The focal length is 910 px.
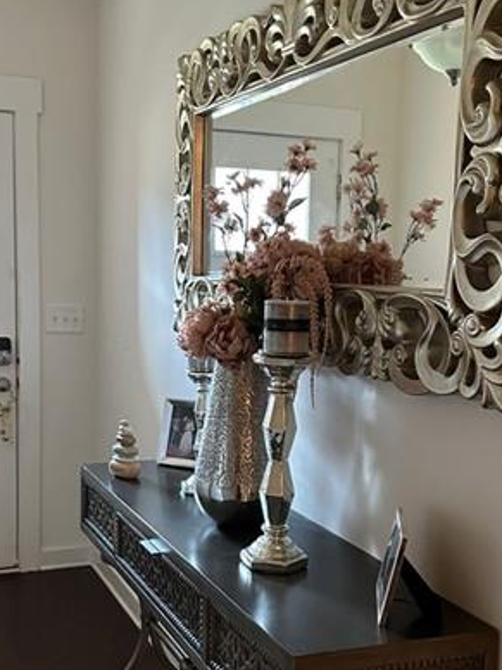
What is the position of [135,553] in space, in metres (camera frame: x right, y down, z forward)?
(-0.30, 0.56, 2.30)

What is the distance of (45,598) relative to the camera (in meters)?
3.81

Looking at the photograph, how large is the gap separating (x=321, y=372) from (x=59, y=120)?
96.5 inches

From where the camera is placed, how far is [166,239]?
3.26 meters

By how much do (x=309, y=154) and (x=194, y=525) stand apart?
912 millimetres

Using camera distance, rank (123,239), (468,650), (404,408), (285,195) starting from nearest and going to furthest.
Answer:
1. (468,650)
2. (404,408)
3. (285,195)
4. (123,239)

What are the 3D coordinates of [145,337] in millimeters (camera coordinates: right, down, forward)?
(-407, 13, 3537)

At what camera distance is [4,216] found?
4.04 metres

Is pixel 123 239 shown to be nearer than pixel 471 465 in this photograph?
No

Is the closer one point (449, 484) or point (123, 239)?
point (449, 484)

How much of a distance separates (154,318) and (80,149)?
3.78ft

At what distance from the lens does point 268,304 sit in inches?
70.3

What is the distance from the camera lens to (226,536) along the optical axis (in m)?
2.04

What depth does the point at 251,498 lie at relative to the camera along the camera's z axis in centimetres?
205

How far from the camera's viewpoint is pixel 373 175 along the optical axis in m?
1.95

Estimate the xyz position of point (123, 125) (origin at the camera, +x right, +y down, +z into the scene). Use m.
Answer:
(-0.52, -0.85, 3.81)

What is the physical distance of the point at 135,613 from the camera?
3.60 metres

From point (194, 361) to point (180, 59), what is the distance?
3.67ft

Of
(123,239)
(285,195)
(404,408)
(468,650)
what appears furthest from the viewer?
(123,239)

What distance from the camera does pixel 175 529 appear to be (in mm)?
2097

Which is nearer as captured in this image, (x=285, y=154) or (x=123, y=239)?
(x=285, y=154)

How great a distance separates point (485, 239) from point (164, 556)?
3.24 feet

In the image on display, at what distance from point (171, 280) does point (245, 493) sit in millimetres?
1329
